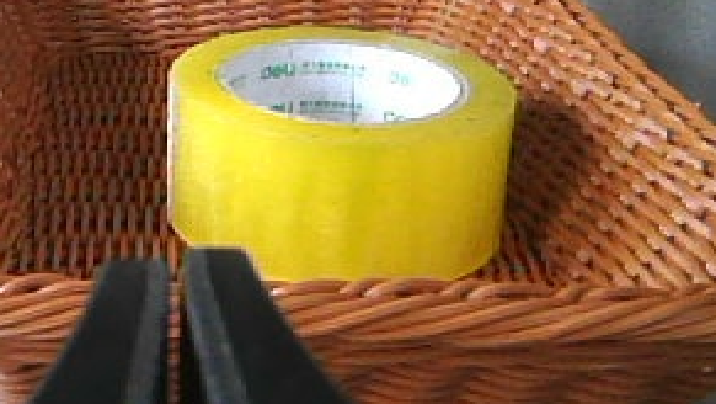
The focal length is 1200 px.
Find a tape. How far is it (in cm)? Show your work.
Location: (333, 151)
Edges: (168, 153), (508, 153)
Apparent span = 508 - 168 = 340 px
Actual span ≈ 10.4 cm
Depth = focal length · actual span / apparent span = 1200 · 10.4 / 340 = 36.7 cm
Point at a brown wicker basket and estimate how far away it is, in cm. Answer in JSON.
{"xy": [663, 267], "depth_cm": 32.9}
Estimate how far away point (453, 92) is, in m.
0.39
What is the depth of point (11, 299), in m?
0.25
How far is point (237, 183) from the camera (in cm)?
35.5
